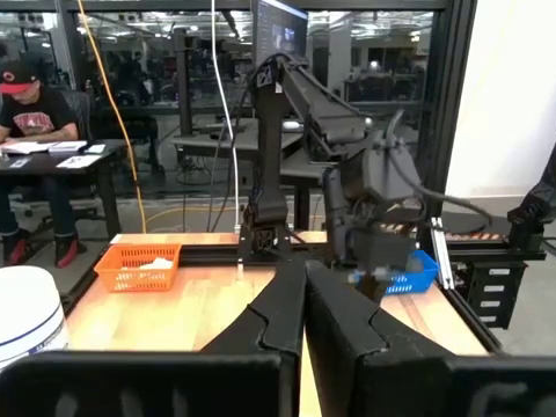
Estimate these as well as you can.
How wide should I open the fingers to get around the orange basket near (123, 277), in mm? Reply in plain English.
Side to side, the width of the orange basket near (123, 277) is about 164 mm.

How far off is the orange basket near (123, 277) from whoever took this picture, in mm? Reply in plain English.
From the lens, the orange basket near (123, 277) is about 746 mm away.

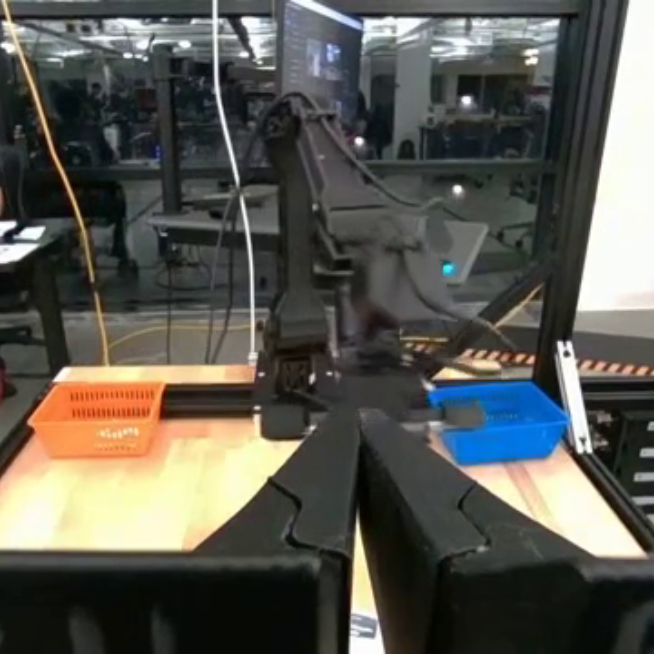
How far off is the orange basket near (73, 427) from whoever took this picture, in mm? Reply in plain English.
From the lens, the orange basket near (73, 427) is about 730 mm away.

